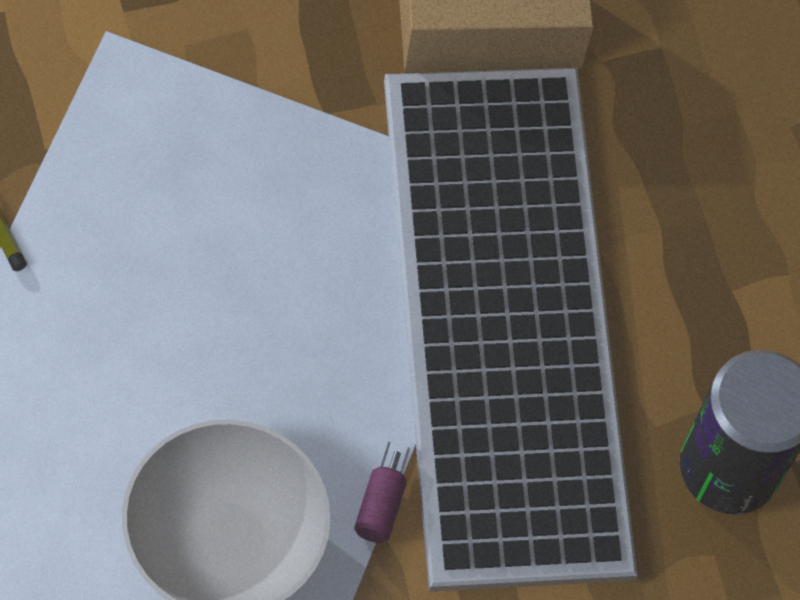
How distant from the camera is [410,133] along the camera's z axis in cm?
187.2

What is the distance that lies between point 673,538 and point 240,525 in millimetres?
273

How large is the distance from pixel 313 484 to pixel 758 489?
0.275 m

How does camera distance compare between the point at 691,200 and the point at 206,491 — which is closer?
the point at 206,491

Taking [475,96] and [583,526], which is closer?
[583,526]

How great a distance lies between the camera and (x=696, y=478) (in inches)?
69.83

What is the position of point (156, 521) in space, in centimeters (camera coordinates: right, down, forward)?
(-15.0, 13.7, 174.9)

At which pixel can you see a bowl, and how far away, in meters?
(225, 514), 1.765 meters

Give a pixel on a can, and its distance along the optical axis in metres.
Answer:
[744, 433], 1.688 metres

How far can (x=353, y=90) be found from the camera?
74.71 inches

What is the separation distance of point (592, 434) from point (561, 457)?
26 mm

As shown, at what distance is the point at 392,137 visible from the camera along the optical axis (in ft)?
6.139

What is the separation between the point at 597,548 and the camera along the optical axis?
1763 millimetres

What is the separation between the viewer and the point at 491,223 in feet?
6.061

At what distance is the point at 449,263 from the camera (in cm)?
183.7

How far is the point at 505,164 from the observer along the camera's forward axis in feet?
6.120

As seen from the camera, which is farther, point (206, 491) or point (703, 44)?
point (703, 44)

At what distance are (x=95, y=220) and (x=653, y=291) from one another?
36.7 cm

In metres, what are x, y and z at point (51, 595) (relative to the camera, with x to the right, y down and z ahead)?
(-0.214, 0.182, 1.740)
